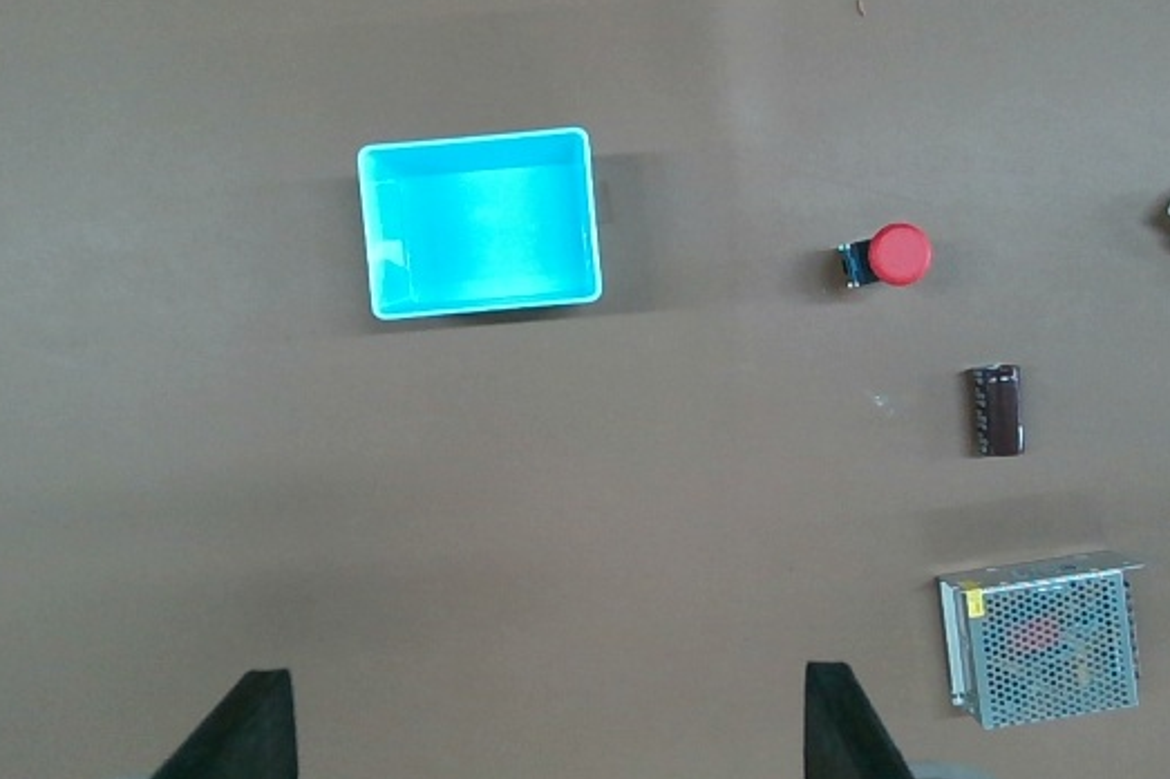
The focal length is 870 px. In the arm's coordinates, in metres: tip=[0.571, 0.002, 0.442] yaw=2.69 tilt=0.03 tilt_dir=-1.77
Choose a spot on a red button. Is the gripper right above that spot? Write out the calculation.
Red button: at (898, 256)
Going straight down, the gripper lands at: (600, 410)
Offset right in the picture ~ 0.186 m
Offset up in the picture ~ 0.100 m
Picture right, in the arm's axes = (cos(yaw), sin(yaw)) = (cos(2.69), sin(2.69)) = (-0.900, 0.436)
Picture up, in the arm's axes = (-sin(yaw), cos(yaw)) = (-0.436, -0.900)
Move = offset right * picture right + offset up * picture up = 0.186 * (-0.900, 0.436) + 0.100 * (-0.436, -0.900) = (-0.211, -0.009) m
New position = tip + move = (0.571, 0.002) + (-0.211, -0.009) = (0.360, -0.007) m
Length of the move = sqrt((-0.211)**2 + (-0.009)**2) = 0.211 m
Lined up (within 0.02 m)? 0.211 >= 0.02, so no
